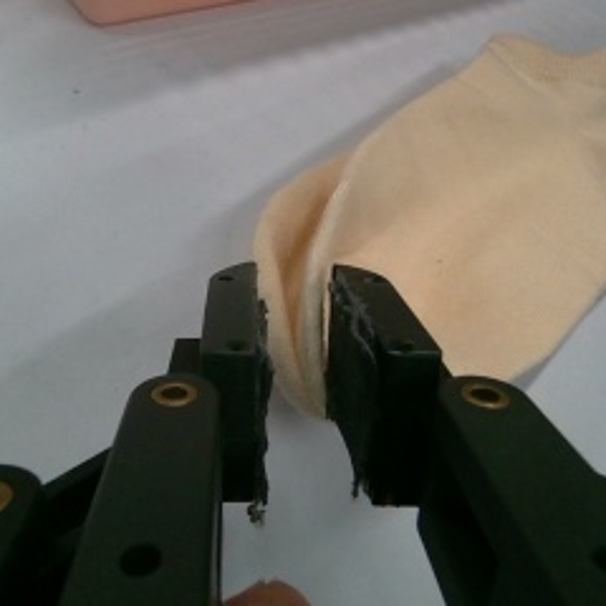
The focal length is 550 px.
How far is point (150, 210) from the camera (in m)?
0.146
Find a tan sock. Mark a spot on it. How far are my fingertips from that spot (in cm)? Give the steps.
Where the fingertips would meet: pixel (286, 339), depth ≈ 11.4 cm
Tan sock: pixel (508, 193), depth ≈ 17.9 cm
Ahead = object depth - fingertip depth = 17.9 - 11.4 = 6.5 cm
Right of the fingertips ≈ 7.8 cm
Down from the fingertips ≈ -4.3 cm
Total distance = √(ahead² + right² + down²) = √(6.5² + 7.8² + (-4.3)²) = 11.0 cm
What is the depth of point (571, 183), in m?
0.186
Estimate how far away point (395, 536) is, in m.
0.118
